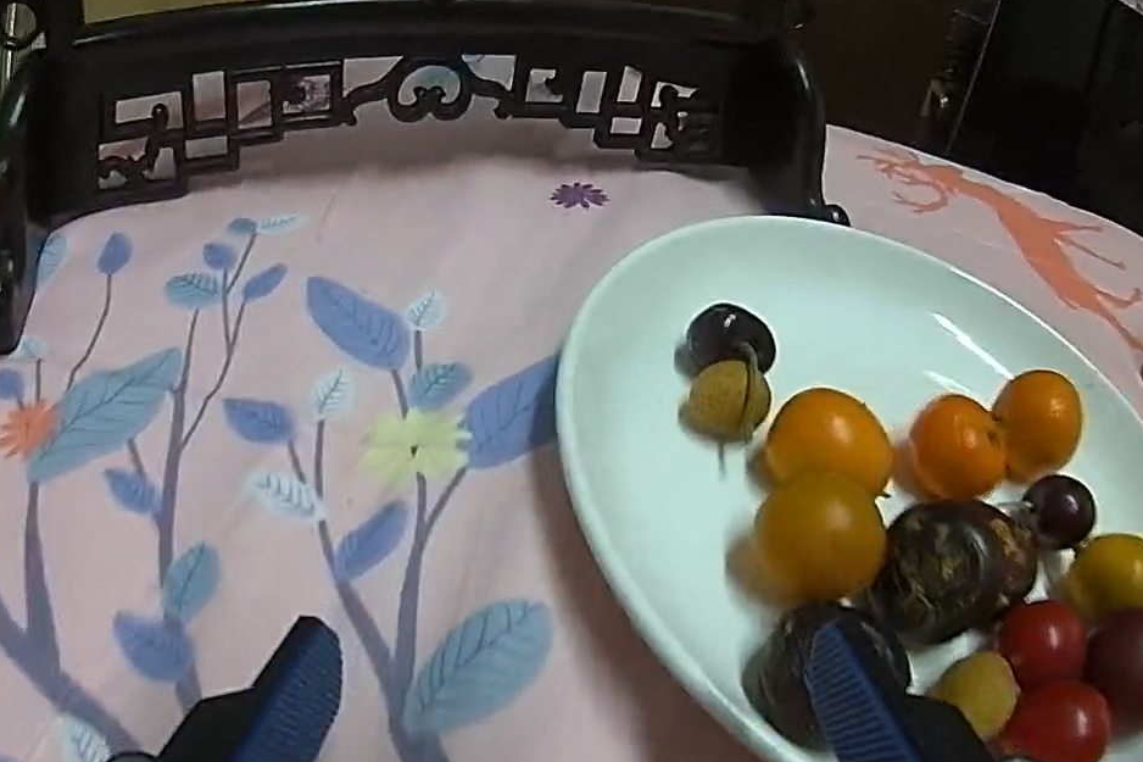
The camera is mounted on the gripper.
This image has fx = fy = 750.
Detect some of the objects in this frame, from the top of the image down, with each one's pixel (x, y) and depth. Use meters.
1. dark wrinkled fruit: [723, 332], 0.245 m
2. orange tomato: [1038, 413], 0.234 m
3. orange tomato: [819, 429], 0.212 m
4. orange tomato: [958, 448], 0.225 m
5. dark wrinkled fruit: [1063, 512], 0.214 m
6. orange tomato: [819, 535], 0.184 m
7. dark wrinkled fruit: [949, 568], 0.182 m
8. red tomato: [1044, 641], 0.175 m
9. dark wrinkled fruit: [775, 684], 0.163 m

